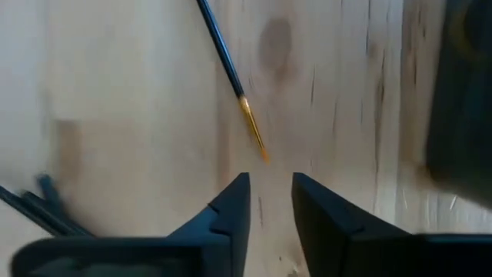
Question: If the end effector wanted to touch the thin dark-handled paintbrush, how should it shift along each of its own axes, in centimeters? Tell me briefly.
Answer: 2.6 centimeters left, 5.5 centimeters up and 3.6 centimeters forward to get there.

